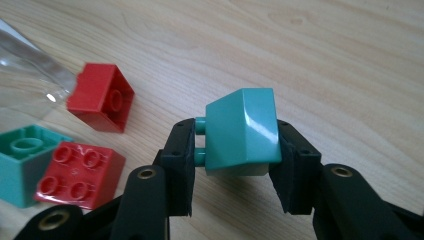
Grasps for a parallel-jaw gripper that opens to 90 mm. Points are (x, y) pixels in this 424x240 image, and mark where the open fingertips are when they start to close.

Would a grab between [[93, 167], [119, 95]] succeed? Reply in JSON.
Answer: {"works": false, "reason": "finger_hits_object"}

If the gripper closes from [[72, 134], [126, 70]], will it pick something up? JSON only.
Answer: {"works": true}

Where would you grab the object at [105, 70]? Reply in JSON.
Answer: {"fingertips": [[98, 141], [126, 76]]}

